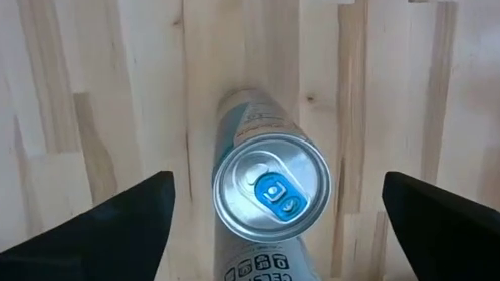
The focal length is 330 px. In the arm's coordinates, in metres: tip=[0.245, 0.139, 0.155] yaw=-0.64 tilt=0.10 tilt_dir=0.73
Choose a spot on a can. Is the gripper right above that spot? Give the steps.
Can: at (270, 176)
Where the gripper would land: (280, 157)
Gap right in the picture ≈ -0.004 m
Gap up in the picture ≈ -0.008 m
Picture right, in the arm's axes = (cos(yaw), sin(yaw)) = (cos(-0.64), sin(-0.64)) = (0.802, -0.597)
Picture up, in the arm's axes = (-sin(yaw), cos(yaw)) = (0.597, 0.802)
Move = gap right * picture right + gap up * picture up = -0.004 * (0.802, -0.597) + (-0.008) * (0.597, 0.802) = (-0.008, -0.004) m
New position = tip + move = (0.245, 0.139) + (-0.008, -0.004) = (0.237, 0.135) m
Length of the move = sqrt((-0.008)^2 + (-0.004)^2) = 0.009 m
Lined up (within 0.02 m)? 0.009 < 0.02, so yes
